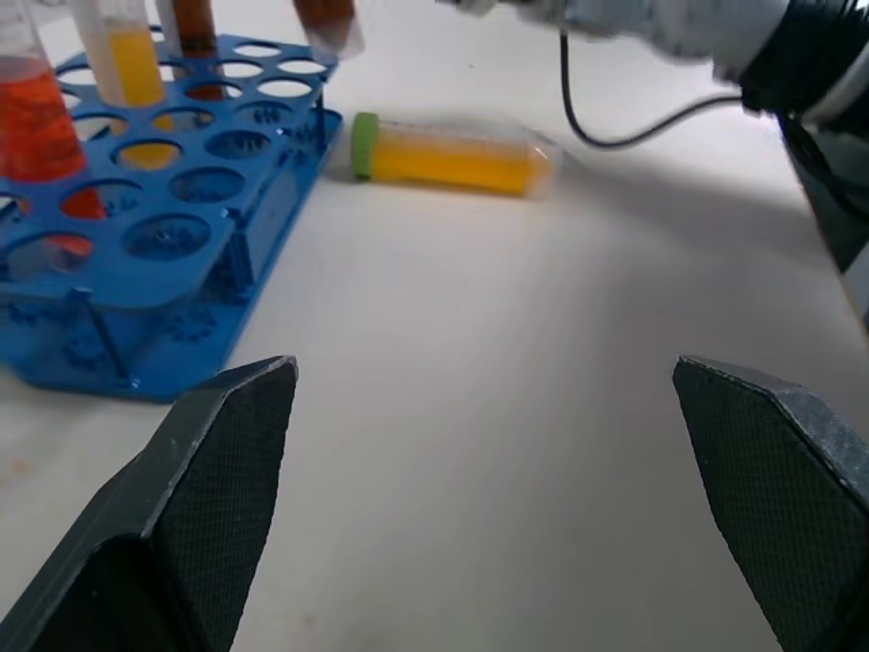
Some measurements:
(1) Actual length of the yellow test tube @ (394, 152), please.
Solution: 4.5in
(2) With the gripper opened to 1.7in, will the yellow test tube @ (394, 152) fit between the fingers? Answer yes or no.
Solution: Yes
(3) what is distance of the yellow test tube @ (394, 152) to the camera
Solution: 11.7in
